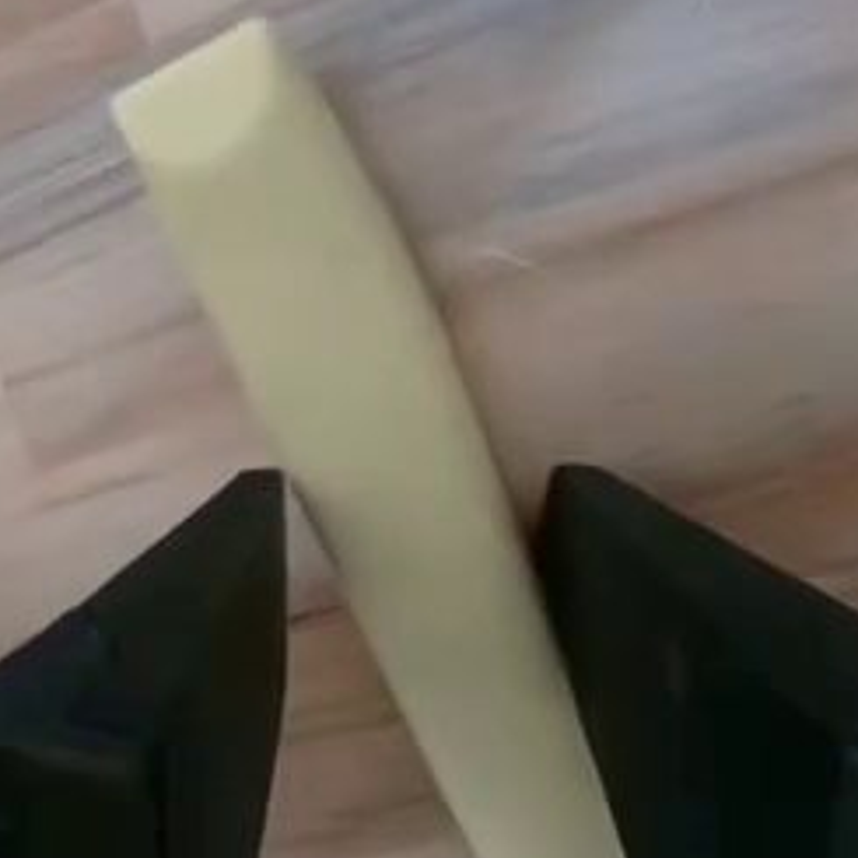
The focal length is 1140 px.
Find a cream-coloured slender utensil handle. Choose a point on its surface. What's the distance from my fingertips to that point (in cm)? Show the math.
Where the fingertips would meet: pixel (434, 522), depth ≈ 11.0 cm
Cream-coloured slender utensil handle: pixel (341, 348), depth ≈ 10.7 cm
Forward = object depth - fingertip depth = 10.7 - 11.0 = -0.3 cm
Right of the fingertips ≈ -0.9 cm
Down from the fingertips ≈ -1.7 cm
Total distance = sqrt(forward^2 + right^2 + down^2) = sqrt((-0.3)^2 + (-0.9)^2 + (-1.7)^2) = 1.9 cm
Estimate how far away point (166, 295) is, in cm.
11.6
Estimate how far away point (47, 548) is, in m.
0.121
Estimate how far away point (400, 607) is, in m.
0.107
